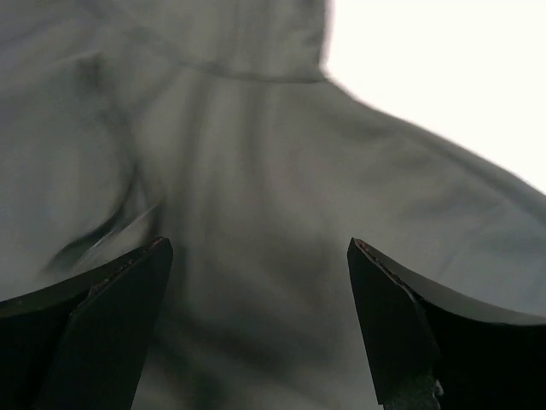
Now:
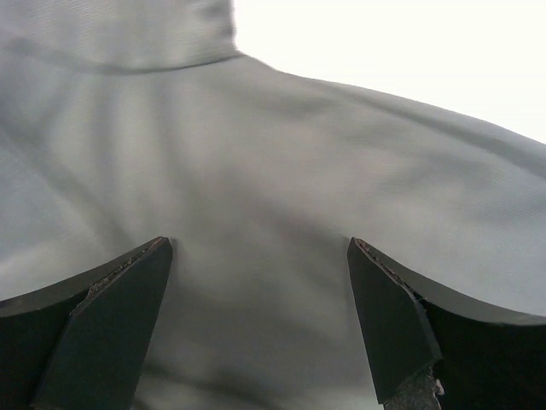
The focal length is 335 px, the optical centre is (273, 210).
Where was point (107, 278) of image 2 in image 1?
on the gripper
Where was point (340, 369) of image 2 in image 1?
[340, 354]
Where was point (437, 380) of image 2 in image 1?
on the gripper
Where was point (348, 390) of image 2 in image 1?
[343, 373]
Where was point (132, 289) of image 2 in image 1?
on the gripper
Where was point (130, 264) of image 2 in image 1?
on the gripper
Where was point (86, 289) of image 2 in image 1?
on the gripper
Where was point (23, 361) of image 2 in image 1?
on the gripper
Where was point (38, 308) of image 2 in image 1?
on the gripper
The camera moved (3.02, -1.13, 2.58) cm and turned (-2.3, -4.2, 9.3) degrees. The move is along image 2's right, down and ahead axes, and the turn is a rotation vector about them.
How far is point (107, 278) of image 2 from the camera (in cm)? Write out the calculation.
In image 1: it moves with the camera, so can't triangulate
Estimated depth: about 9.5 cm
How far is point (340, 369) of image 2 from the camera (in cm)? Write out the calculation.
In image 1: (340, 354)
Lens distortion: small
With the camera's turn undone = (340, 354) rotated by (2.3, 4.2, -9.3) degrees = (386, 326)
Disparity in x = 386 - 340 = 46 px
Pixels from centre = 386 - 273 = 113 px
Depth = (focal length * move right - pixels from centre * move ahead) / disparity = (335 * 3.02 - 113 * 2.58) / 46 = (1011.7 - 291.54) / 46 = 720.16 / 46 = 15.7 cm
